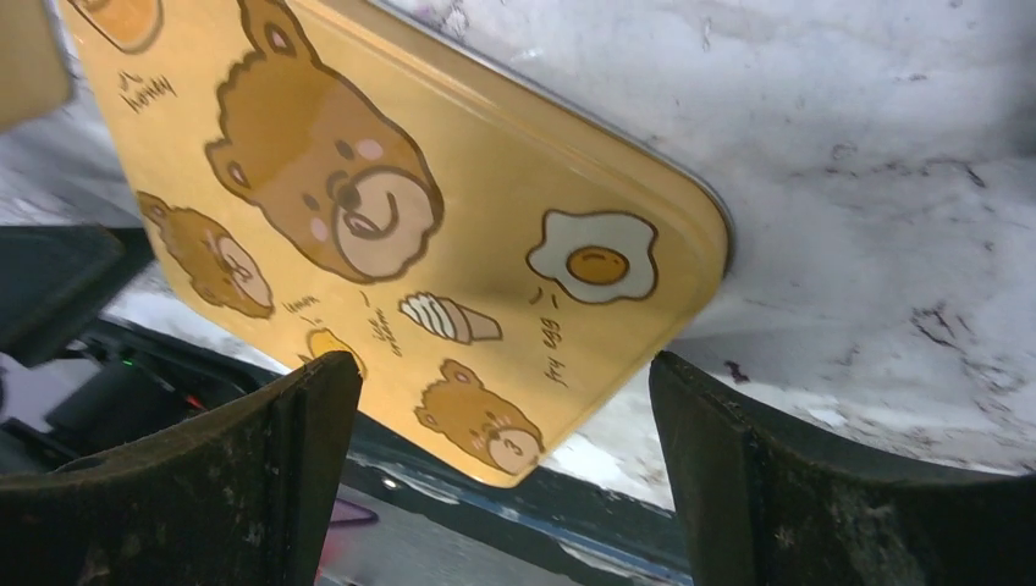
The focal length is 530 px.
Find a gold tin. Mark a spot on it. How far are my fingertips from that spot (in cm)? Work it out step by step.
Where the fingertips would meet: pixel (502, 363), depth ~ 14.9 cm
Gold tin: pixel (404, 219), depth ~ 14.5 cm
Ahead = object depth - fingertip depth = 14.5 - 14.9 = -0.4 cm
Right of the fingertips ~ -2.7 cm
Down from the fingertips ~ -4.0 cm
Distance = sqrt(ahead**2 + right**2 + down**2) = sqrt((-0.4)**2 + (-2.7)**2 + (-4.0)**2) = 4.8 cm
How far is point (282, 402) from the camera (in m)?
0.104
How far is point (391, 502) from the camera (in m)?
0.358
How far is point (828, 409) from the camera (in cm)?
14.0
